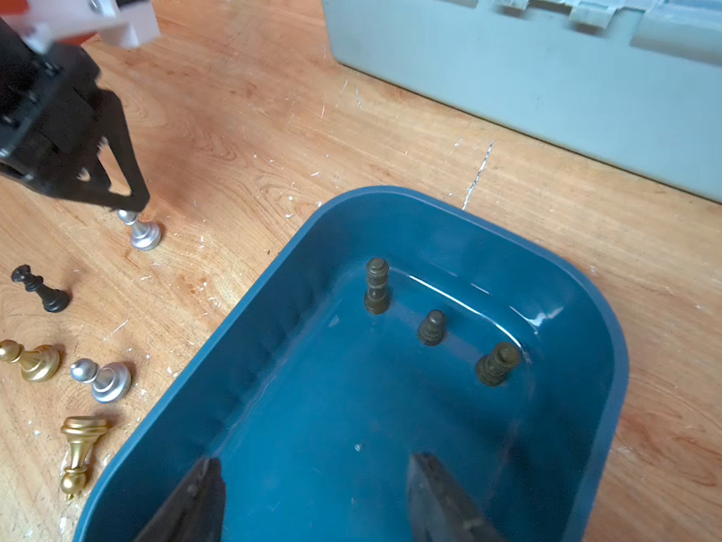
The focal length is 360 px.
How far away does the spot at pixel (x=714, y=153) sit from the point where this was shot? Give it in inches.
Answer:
10.2 in
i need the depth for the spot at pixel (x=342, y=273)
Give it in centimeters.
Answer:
25.9 cm
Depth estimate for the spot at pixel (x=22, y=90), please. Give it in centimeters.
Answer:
15.3 cm
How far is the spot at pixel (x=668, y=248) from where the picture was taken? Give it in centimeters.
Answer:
27.3 cm
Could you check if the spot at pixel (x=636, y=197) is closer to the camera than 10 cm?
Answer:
No
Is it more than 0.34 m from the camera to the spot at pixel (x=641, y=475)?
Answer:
No
